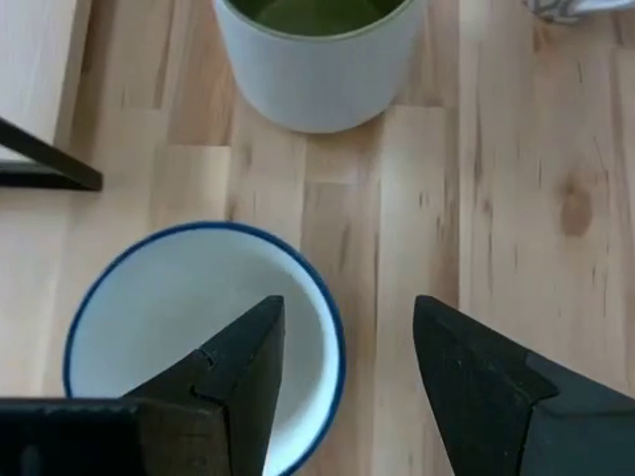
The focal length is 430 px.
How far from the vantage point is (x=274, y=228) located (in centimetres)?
24.1

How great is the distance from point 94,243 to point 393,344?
0.576 feet

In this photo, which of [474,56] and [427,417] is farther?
[474,56]

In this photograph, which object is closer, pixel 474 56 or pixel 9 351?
pixel 9 351

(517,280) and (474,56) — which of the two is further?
(474,56)

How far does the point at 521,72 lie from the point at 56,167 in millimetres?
259

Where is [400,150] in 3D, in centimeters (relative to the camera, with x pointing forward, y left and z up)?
(24.7, -4.7, 5.0)

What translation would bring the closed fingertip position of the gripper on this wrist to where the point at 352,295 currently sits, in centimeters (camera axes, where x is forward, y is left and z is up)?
(12.4, -0.9, -1.1)

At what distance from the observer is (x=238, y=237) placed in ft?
0.44

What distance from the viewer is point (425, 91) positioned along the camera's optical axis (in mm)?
253

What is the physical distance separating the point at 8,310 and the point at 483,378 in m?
0.26

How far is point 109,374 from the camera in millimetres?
137

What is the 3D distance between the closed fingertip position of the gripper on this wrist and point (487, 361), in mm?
43

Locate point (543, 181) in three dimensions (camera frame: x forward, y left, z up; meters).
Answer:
(0.242, -0.128, 0.032)

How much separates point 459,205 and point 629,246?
0.312ft

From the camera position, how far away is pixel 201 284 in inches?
5.85

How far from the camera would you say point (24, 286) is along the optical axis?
0.780 ft

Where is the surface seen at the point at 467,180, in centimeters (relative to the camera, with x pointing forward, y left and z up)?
(24.3, -8.5, 3.3)

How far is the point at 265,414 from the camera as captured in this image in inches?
3.18

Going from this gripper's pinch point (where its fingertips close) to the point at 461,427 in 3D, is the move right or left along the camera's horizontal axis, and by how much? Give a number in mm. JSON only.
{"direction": "right", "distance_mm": 17}

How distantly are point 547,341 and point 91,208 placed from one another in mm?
263

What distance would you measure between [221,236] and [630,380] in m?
0.23

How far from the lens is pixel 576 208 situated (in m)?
0.24

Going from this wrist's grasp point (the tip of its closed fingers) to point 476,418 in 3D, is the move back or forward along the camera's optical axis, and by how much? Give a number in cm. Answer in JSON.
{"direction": "back", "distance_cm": 3.5}

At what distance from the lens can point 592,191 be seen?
240 mm
